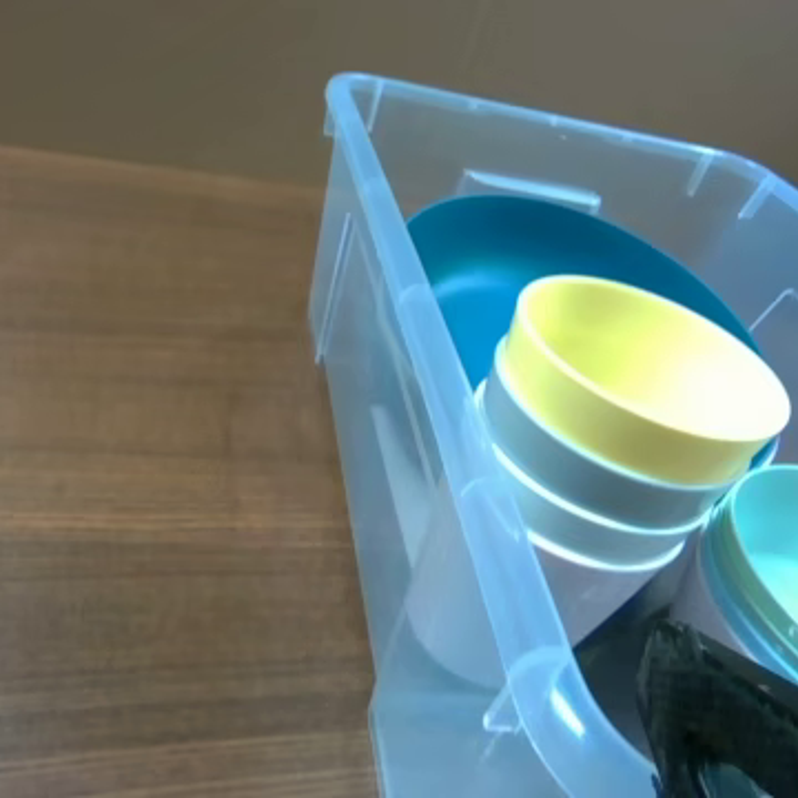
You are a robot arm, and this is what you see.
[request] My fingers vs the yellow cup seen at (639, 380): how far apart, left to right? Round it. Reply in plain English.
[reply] It comes to 11 centimetres to the right.
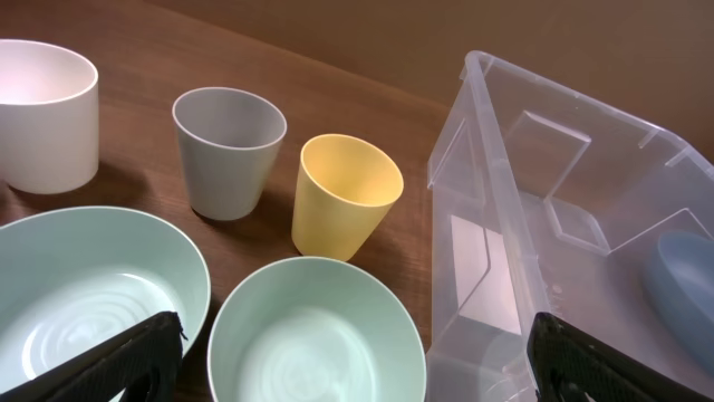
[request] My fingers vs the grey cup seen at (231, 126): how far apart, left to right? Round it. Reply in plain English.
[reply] It comes to 10 centimetres to the left.
